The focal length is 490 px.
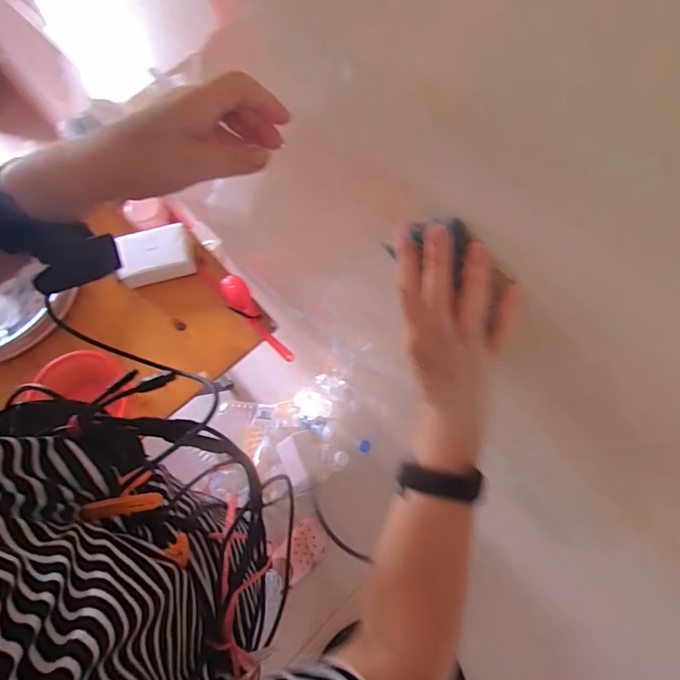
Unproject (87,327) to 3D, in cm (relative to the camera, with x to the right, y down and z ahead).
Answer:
(-49.1, -2.4, 95.9)

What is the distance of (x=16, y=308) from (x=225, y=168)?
80.4cm

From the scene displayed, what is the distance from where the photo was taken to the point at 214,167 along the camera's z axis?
351mm

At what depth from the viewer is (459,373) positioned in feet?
1.335

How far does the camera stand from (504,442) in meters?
1.395

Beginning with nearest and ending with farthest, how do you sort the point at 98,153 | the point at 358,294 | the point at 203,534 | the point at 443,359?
the point at 98,153
the point at 443,359
the point at 203,534
the point at 358,294

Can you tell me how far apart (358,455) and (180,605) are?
0.955 m

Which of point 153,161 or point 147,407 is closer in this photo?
point 153,161

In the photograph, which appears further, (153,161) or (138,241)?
(138,241)

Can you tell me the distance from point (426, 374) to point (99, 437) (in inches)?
10.97

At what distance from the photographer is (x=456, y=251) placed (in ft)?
1.151

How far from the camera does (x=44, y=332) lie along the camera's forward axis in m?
0.909

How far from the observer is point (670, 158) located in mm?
615

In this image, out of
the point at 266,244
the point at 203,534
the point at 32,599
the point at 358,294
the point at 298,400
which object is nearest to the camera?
the point at 32,599

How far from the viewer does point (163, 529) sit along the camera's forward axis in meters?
0.446

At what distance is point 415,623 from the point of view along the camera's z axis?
14.63 inches

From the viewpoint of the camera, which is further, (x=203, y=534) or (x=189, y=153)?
(x=203, y=534)

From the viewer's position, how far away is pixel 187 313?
3.164ft

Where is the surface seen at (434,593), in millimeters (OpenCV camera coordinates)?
(75, 200, 389)

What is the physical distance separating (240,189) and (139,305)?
11.92 inches

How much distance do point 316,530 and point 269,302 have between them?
613 millimetres

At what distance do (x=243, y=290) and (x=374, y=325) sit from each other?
1.396 feet

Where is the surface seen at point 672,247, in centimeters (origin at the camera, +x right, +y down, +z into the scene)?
(59.6, -16.6, 88.2)
